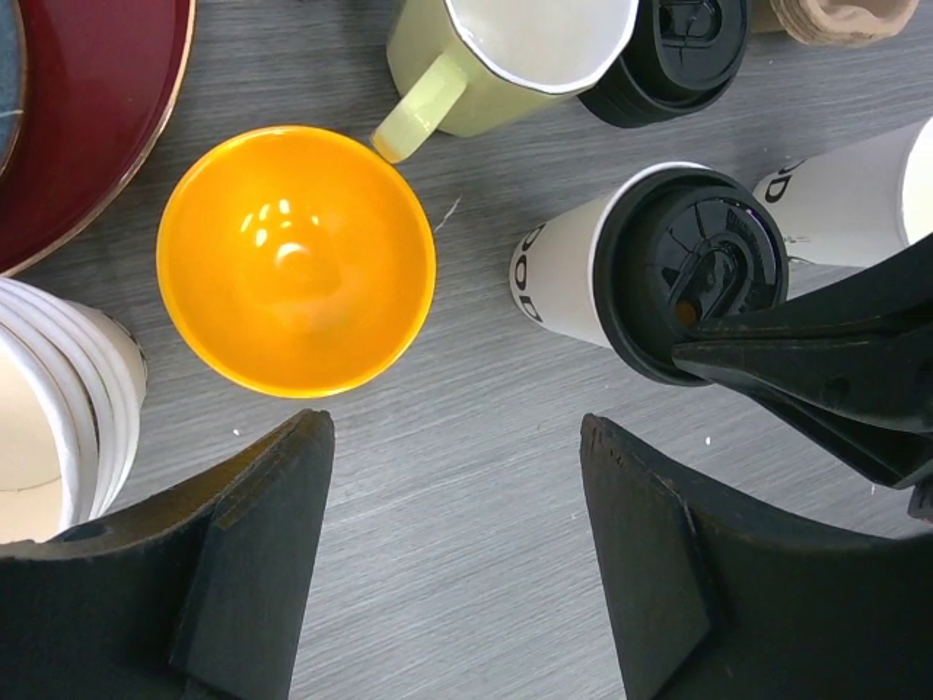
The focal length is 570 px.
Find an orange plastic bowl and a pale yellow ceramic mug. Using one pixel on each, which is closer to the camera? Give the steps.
Orange plastic bowl: at (296, 251), depth ≈ 26.5 cm
Pale yellow ceramic mug: at (477, 64), depth ≈ 20.1 cm
Compare the depths: 20.1 < 26.5
Answer: pale yellow ceramic mug
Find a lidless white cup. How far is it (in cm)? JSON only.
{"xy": [850, 204], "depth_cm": 31.4}
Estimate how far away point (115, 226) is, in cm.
26.1
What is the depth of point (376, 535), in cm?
32.1
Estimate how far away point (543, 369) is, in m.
0.347
